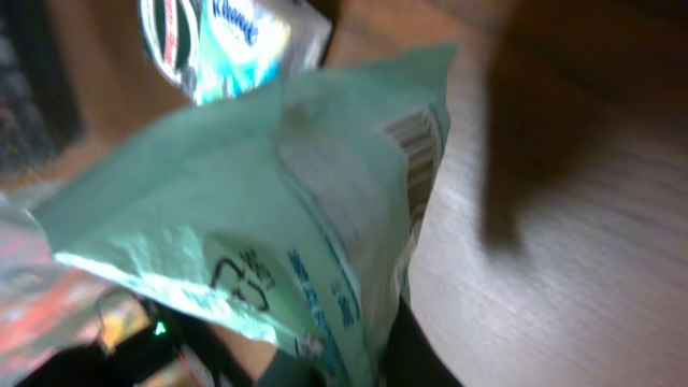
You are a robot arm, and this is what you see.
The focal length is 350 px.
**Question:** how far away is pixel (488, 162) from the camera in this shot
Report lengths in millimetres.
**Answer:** 119 millimetres

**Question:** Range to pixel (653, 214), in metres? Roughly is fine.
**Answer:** 0.09 metres

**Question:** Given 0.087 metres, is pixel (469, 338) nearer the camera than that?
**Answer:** no

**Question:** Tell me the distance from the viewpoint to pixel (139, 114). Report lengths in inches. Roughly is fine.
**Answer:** 12 inches

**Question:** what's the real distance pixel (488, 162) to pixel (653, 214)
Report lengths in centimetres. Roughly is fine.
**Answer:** 5 centimetres

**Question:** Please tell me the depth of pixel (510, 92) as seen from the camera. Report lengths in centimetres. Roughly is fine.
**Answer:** 11 centimetres

